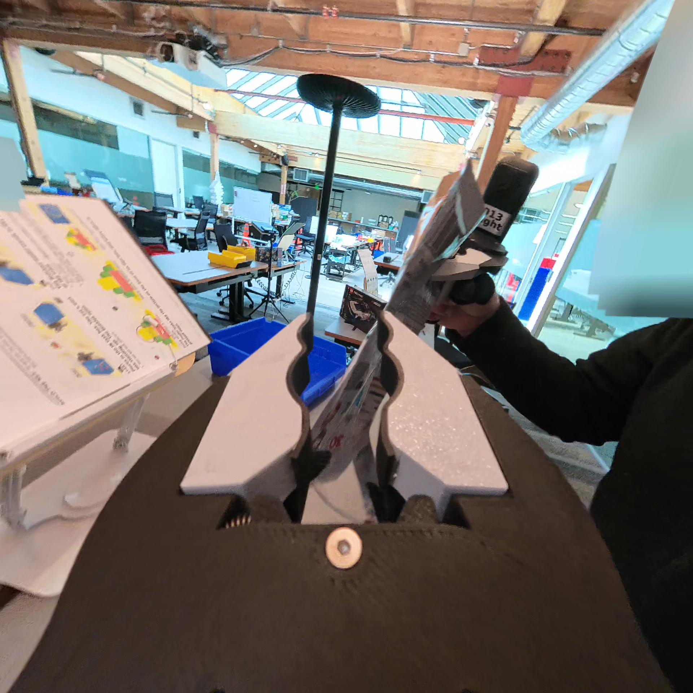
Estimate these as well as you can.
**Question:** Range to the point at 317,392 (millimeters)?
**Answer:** 667 millimeters

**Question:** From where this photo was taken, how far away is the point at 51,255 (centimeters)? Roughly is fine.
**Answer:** 37 centimeters

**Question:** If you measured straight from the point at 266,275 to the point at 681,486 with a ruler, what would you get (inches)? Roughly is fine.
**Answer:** 136 inches

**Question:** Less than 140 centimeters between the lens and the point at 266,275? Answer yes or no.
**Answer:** No

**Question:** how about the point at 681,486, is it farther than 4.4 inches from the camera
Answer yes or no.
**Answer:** Yes

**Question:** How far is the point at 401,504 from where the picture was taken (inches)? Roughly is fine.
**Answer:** 15 inches

